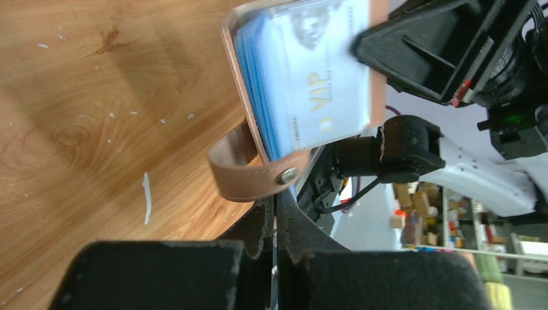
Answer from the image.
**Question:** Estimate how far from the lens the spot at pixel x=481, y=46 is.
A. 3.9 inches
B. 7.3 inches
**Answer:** B

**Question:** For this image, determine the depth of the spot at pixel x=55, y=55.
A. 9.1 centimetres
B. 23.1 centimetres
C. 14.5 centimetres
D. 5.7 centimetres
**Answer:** C

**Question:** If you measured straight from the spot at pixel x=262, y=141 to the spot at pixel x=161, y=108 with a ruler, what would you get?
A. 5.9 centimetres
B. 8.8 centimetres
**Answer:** B

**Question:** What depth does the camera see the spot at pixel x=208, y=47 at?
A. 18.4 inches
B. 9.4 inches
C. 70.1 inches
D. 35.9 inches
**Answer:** B

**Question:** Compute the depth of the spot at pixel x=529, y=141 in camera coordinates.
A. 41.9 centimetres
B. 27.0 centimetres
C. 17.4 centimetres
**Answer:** B

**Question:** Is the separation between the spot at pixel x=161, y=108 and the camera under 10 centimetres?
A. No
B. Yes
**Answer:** A

